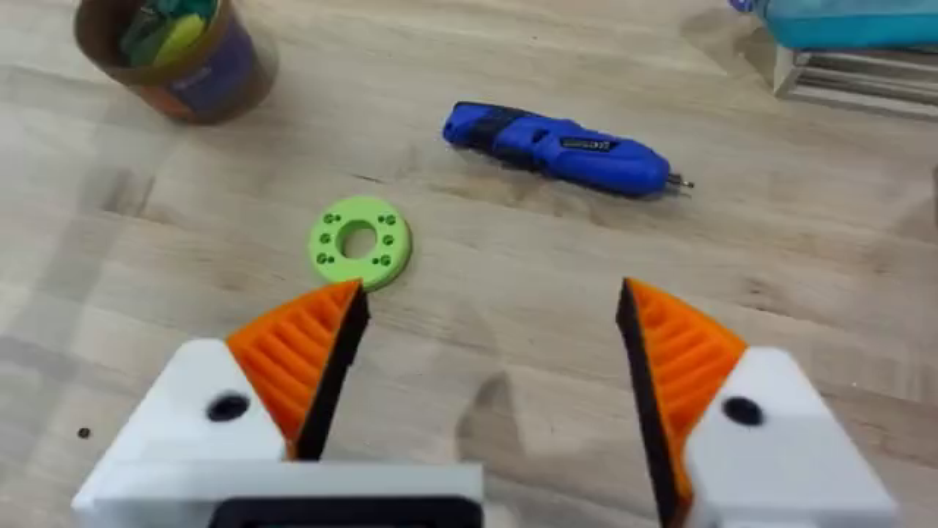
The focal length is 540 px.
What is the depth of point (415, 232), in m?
0.499
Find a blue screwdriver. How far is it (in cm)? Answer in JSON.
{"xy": [543, 144], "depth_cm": 47.2}
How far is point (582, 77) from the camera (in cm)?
53.9
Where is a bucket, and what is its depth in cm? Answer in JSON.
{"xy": [210, 85], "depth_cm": 50.8}
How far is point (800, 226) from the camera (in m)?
0.470
